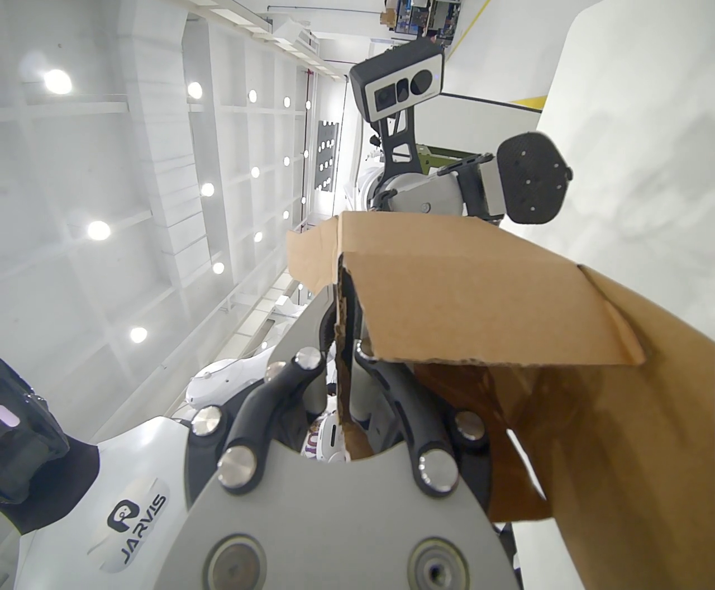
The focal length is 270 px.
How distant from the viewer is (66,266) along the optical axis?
282.3 cm

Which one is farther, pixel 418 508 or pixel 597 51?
pixel 597 51

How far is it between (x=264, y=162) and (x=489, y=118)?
16.838 feet

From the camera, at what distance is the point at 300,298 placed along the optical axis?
6.147 meters

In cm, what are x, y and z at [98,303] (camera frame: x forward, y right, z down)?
(321.7, -332.6, 37.0)

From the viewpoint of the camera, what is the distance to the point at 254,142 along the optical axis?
5.042m

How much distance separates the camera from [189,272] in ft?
14.532

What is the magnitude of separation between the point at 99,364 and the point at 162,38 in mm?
4434

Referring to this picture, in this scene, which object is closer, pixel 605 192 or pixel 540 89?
pixel 605 192

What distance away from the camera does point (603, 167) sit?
10.59 inches

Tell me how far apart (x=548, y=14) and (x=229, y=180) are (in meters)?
4.675

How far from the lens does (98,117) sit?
9.755 ft

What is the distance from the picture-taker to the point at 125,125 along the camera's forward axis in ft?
10.750

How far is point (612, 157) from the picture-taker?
0.846 feet

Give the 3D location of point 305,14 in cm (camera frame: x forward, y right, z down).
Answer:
(403.9, -78.7, -419.2)

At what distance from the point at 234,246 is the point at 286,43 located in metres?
3.616

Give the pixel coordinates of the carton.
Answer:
[474,290]

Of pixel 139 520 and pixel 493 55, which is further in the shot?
pixel 493 55
